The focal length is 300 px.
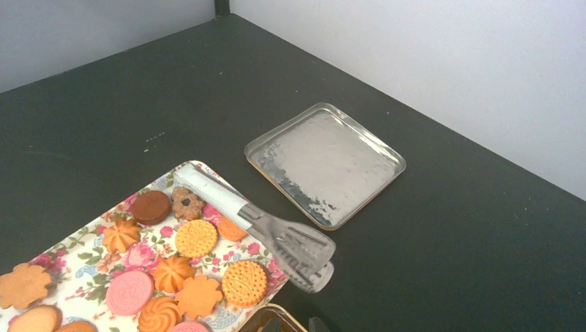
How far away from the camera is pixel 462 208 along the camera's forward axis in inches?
16.33

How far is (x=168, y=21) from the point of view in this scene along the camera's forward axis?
0.710m

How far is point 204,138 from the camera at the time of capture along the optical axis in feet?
1.529

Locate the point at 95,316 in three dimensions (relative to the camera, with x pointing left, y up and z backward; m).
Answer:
(0.193, -0.148, -0.293)

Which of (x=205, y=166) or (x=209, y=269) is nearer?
(x=209, y=269)

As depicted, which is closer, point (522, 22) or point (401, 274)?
point (401, 274)

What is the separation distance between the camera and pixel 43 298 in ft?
0.982

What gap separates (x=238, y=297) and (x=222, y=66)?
45.6cm

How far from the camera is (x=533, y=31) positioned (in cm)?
39.3

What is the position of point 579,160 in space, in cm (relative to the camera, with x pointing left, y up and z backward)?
(-42.4, 1.0, -43.3)

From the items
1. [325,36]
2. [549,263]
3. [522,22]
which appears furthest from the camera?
[325,36]

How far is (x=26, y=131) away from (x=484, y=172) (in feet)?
2.315

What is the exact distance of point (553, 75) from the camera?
40.3cm

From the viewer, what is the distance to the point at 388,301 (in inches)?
12.86

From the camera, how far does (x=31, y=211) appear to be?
364mm

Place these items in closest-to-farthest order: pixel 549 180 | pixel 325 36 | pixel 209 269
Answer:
pixel 209 269, pixel 549 180, pixel 325 36

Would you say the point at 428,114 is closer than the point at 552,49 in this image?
No

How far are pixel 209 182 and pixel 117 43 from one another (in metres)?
0.496

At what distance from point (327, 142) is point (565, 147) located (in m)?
0.349

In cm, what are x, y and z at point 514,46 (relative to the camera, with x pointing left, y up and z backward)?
(-31.6, 16.9, -41.6)

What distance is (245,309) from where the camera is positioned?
308 millimetres

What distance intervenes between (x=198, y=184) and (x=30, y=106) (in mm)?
356

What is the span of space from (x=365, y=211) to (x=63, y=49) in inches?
25.58
